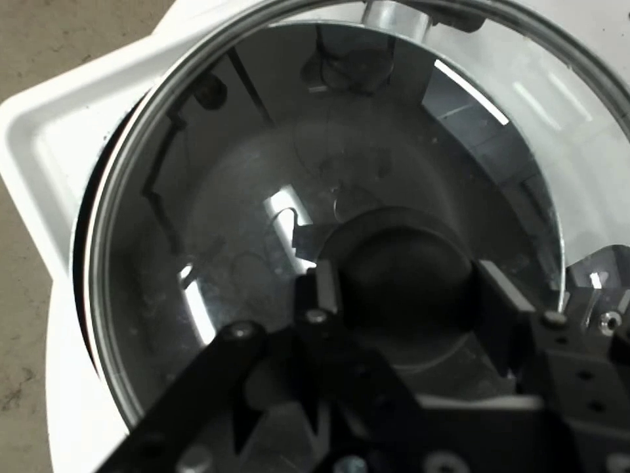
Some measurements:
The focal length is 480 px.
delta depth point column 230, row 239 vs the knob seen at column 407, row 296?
2.3 inches.

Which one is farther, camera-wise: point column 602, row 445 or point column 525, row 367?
Point column 525, row 367.

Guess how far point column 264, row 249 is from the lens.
8.2 inches.

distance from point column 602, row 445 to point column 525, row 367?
1.7 inches.

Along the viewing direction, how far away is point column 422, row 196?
8.2 inches.

